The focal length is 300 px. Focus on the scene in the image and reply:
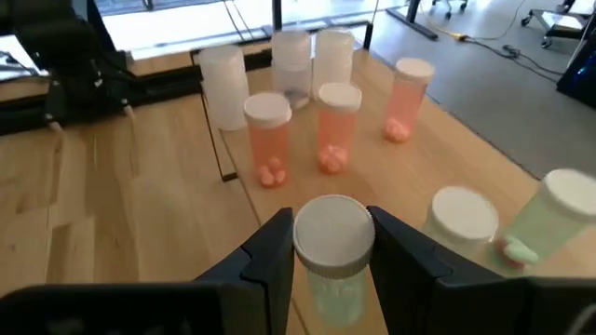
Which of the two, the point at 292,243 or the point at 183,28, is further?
the point at 183,28

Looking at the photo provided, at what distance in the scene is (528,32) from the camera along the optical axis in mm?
2812

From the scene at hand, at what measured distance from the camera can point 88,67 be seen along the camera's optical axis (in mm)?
462

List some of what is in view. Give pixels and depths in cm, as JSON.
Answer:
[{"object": "shelf", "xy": [475, 177], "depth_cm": 22.5}, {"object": "green medicine bottle", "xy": [332, 271], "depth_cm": 8.9}]

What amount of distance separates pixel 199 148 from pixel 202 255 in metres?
0.179

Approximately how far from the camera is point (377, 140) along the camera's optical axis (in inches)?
9.87

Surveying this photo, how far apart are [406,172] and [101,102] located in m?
0.494

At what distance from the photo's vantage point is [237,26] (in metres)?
2.834

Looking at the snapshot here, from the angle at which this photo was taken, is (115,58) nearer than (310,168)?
No

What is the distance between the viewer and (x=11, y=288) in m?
0.301

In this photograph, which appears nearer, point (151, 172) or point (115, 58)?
point (151, 172)

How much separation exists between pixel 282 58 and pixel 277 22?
2524 millimetres

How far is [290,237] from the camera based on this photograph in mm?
86

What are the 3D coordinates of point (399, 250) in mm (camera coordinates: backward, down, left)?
(-75, 21, -24)

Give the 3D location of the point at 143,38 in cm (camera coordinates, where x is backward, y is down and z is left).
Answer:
(-263.7, -113.9, 141.8)

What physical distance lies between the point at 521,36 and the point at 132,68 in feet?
10.932

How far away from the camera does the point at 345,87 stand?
18.9cm

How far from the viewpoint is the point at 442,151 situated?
244 millimetres
